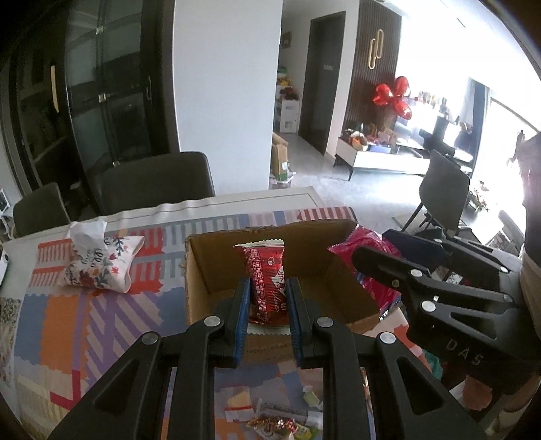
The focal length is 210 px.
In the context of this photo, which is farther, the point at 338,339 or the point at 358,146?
the point at 358,146

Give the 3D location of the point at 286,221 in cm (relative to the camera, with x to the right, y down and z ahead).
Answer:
(4.5, -2.1, 49.5)

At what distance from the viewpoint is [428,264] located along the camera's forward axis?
0.373 ft

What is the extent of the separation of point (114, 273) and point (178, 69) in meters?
1.077

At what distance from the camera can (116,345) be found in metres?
0.247

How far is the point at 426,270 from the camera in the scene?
0.084 meters

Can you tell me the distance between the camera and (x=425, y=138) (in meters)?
2.467

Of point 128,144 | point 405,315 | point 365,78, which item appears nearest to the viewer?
point 405,315

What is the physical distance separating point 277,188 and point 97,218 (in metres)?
1.284

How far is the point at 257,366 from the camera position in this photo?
0.263m

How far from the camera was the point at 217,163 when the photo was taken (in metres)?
1.276

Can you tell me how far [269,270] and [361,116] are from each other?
2.584m

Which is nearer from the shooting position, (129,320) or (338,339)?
(338,339)

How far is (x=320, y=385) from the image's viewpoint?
24.2 cm

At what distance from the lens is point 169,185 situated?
55.1 cm

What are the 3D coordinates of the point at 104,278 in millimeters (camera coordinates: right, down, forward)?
(-306, 91, 294)

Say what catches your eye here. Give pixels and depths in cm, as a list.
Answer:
- open brown cardboard box [216,267]: 29.2 cm
- dark red foil snack packet [266,281]: 11.9 cm

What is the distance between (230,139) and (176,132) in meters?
0.340
